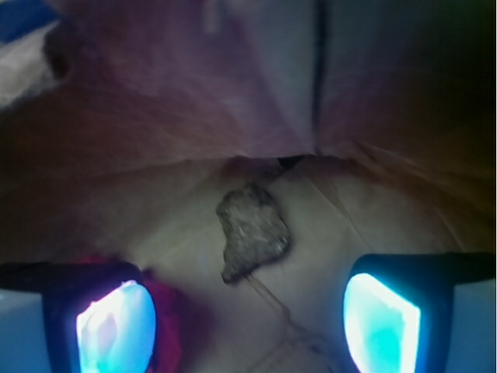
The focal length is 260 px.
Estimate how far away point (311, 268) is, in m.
0.117
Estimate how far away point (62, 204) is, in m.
0.104
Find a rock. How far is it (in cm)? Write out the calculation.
Location: (256, 231)
Edge pixels: (226, 195), (260, 264)
Apparent size = sqrt((260 - 226)**2 + (264 - 195)**2) = 77 px
Physical size ~ 3.2 cm
Distance = focal length * physical size / apparent size = 260 * 3.2 / 77 = 10.8 cm
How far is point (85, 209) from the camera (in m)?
0.112
